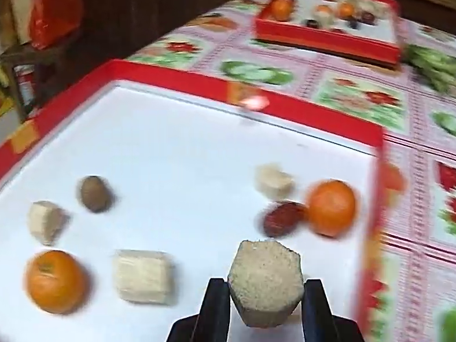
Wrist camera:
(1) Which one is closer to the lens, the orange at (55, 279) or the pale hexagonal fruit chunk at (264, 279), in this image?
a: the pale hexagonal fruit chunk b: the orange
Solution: a
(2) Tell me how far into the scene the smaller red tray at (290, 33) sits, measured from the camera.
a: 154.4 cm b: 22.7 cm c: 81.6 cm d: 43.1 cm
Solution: d
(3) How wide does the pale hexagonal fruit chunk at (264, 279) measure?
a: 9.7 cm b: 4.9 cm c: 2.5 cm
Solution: c
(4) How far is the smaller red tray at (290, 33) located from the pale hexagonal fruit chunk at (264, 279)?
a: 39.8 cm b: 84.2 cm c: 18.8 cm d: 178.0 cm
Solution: a
